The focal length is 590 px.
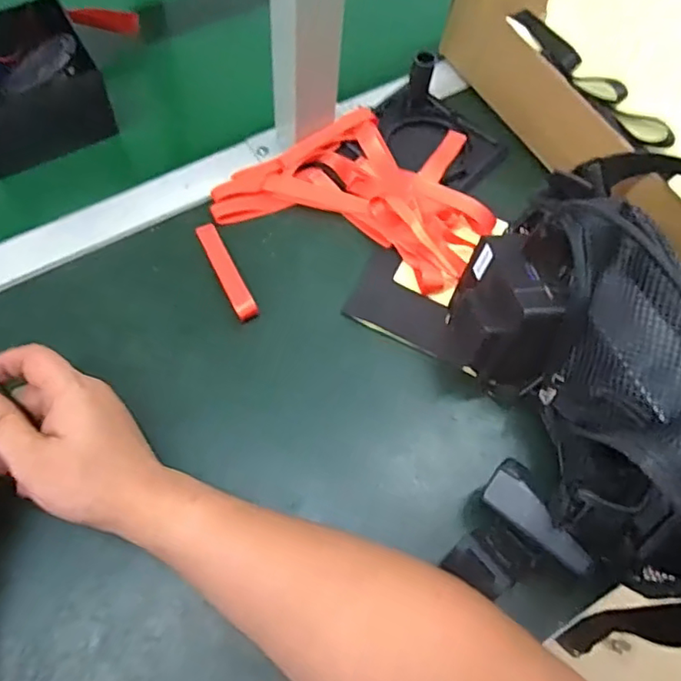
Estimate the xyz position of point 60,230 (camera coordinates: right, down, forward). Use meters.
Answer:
(-0.229, -0.090, 0.455)

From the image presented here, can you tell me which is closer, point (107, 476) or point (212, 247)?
point (107, 476)

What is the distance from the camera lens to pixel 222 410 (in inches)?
16.18

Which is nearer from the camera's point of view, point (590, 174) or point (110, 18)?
point (590, 174)

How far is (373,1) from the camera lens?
0.703 metres

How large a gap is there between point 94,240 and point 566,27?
1.503 feet

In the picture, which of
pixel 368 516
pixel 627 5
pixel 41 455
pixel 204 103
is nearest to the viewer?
pixel 41 455

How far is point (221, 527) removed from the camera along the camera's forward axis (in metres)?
0.331

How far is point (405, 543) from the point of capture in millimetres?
393

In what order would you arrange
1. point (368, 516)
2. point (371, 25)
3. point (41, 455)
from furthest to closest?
1. point (371, 25)
2. point (368, 516)
3. point (41, 455)

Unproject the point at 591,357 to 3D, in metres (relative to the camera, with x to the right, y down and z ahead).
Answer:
(0.155, 0.009, 0.383)

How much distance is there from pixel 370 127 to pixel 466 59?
133mm

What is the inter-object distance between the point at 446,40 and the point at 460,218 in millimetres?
202

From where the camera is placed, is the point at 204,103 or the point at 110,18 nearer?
the point at 110,18

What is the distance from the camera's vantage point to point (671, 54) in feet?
1.580

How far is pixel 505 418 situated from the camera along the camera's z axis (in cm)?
42.8

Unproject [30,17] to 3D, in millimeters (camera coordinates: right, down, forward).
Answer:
(-276, -286, 480)

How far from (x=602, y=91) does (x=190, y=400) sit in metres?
0.414

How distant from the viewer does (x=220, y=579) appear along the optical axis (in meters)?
0.320

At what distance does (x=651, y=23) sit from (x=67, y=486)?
0.562 meters

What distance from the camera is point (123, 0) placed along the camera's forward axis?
28.71 inches

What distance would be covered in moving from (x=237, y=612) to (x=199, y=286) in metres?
0.233

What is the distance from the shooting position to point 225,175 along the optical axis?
50.5cm
